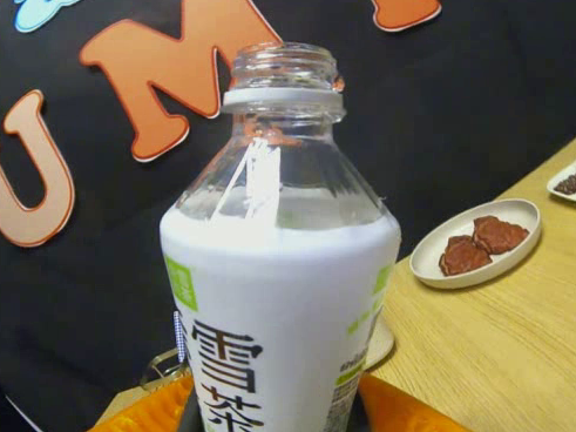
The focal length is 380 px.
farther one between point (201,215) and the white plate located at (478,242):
the white plate located at (478,242)
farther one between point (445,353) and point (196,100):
point (196,100)
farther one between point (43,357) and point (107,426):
point (43,357)
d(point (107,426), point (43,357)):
805 mm
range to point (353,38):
599 mm
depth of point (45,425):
657 mm
